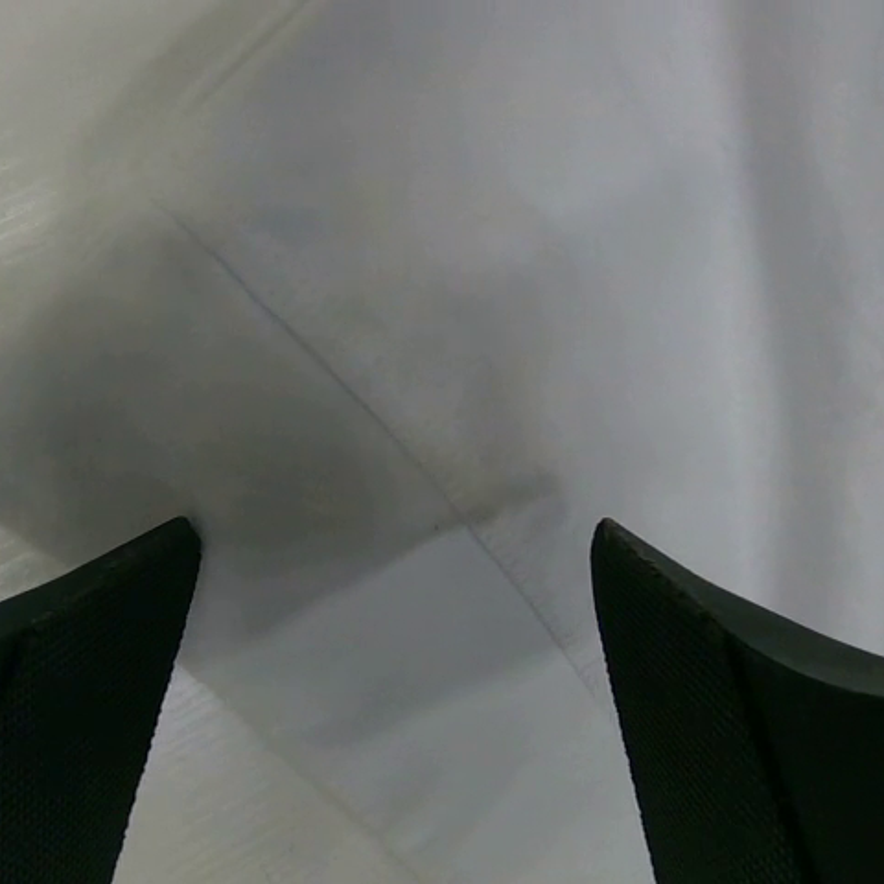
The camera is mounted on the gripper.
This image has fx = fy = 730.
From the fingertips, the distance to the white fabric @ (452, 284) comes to 0.05 metres.
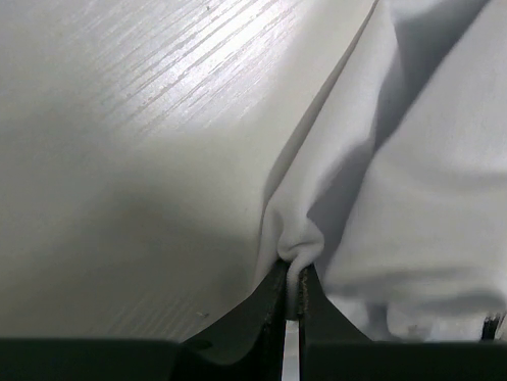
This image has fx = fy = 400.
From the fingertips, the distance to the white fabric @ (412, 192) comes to 0.06 metres.
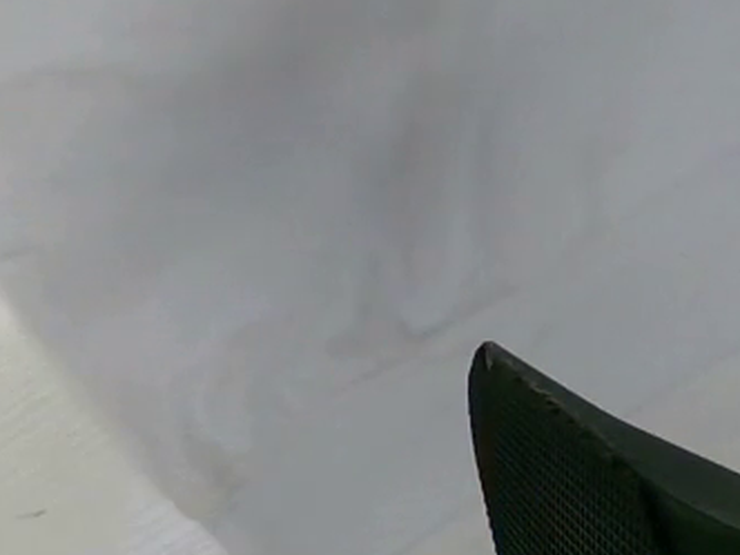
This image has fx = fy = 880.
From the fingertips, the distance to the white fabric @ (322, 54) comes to 0.19 metres.
